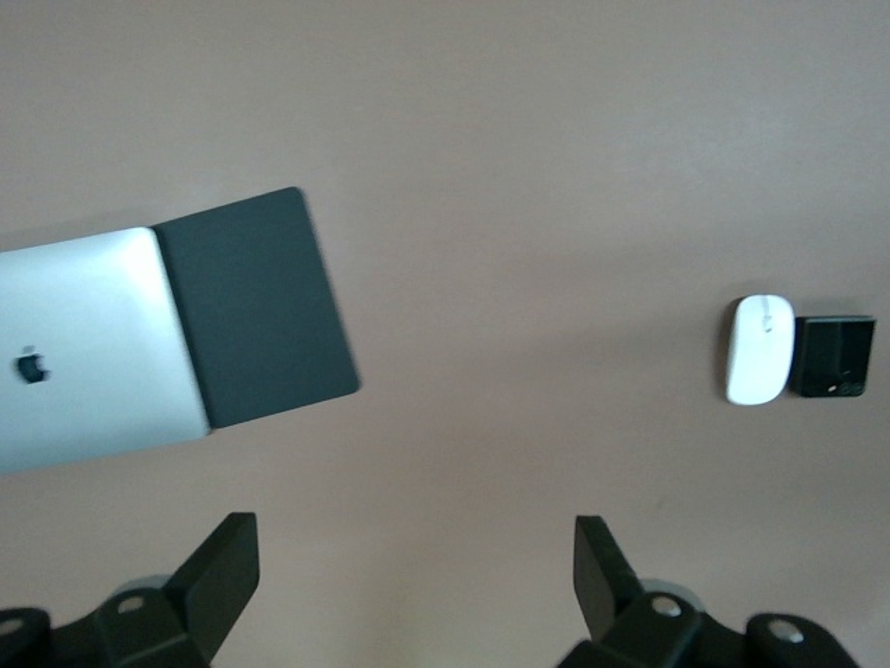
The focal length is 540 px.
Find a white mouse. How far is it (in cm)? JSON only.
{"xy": [761, 341], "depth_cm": 52.9}
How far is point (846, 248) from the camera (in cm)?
53.7
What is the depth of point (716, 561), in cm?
59.7
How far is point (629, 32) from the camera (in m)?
0.492
